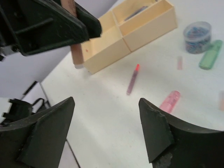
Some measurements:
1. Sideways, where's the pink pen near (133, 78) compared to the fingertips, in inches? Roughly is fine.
The left/right gap between the gripper fingers and the pink pen near (133, 78) measures 3in right.
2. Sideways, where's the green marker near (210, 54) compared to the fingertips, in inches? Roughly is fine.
The left/right gap between the gripper fingers and the green marker near (210, 54) measures 9in right.
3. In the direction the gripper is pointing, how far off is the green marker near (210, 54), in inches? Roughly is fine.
The green marker near (210, 54) lies ahead of the gripper tips, along the gripper axis, by 7in.
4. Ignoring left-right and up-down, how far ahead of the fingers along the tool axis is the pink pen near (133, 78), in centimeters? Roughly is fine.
Measured along the approach axis, the fingertips are short of the pink pen near (133, 78) by 20cm.
